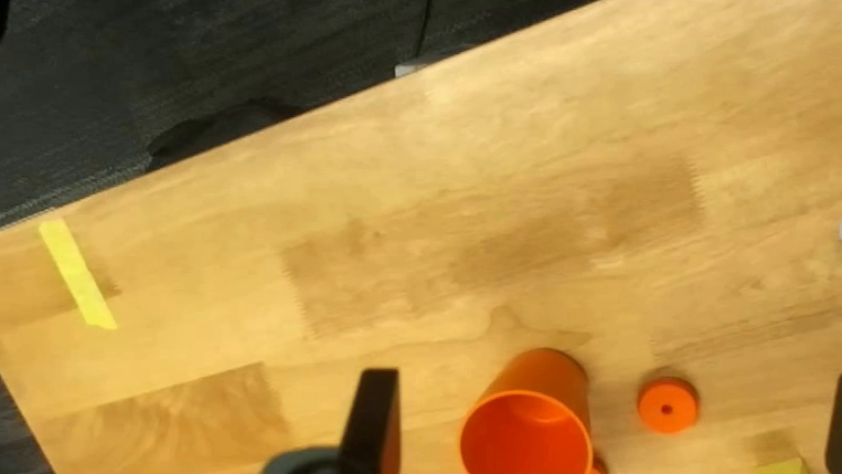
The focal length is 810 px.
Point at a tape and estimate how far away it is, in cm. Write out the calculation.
Location: (75, 273)
Edges: (49, 221), (105, 329)
Size in the image = √((105 − 49)² + (329 − 221)²) = 122 px
Actual size ≈ 8.6 cm
Depth = focal length × actual size ÷ size in the image = 810 × 8.6 ÷ 122 = 57.1 cm
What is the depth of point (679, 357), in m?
0.50
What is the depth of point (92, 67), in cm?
134.5
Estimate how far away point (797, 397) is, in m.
0.49
